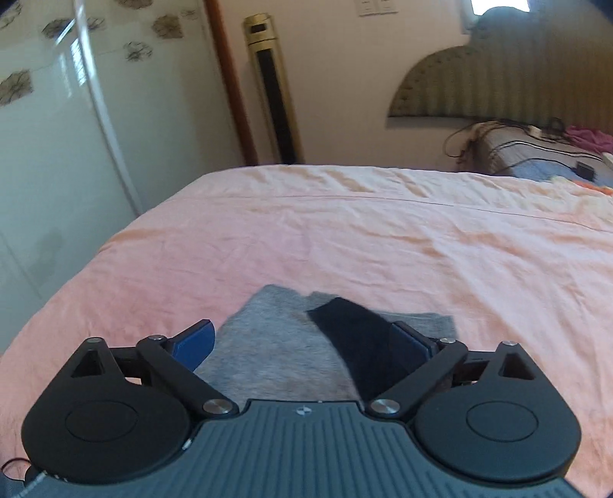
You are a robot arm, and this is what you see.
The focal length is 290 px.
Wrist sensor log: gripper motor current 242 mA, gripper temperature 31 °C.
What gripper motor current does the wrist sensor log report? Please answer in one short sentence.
The gripper motor current is 242 mA.
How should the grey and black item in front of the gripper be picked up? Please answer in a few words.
Pinch a fold and lift gently.
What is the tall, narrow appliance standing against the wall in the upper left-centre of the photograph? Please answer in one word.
Fan
Looking at this photo, would you say the wrinkled pink bedsheet at (345, 238) is nearer to the camera than the cream wall at (337, 69)? Write 1 for yes and 0 for no.
1
Which lies at the greater depth: the spot at pixel (126, 154) or the tall gold-and-black tower fan at (272, 91)?
The tall gold-and-black tower fan at (272, 91)
Is the spot at pixel (435, 210) nearer to the camera than the spot at pixel (217, 32), or the other way round?
The spot at pixel (435, 210)
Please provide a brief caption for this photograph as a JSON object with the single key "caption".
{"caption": "A grey and black piece of fabric lies on a pink sheet before a robotic gripper."}
